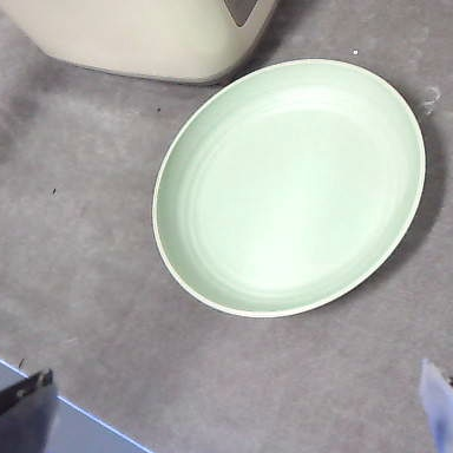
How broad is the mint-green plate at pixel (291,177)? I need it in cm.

Around 19.7cm.

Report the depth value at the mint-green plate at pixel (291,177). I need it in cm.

Around 38.8cm.

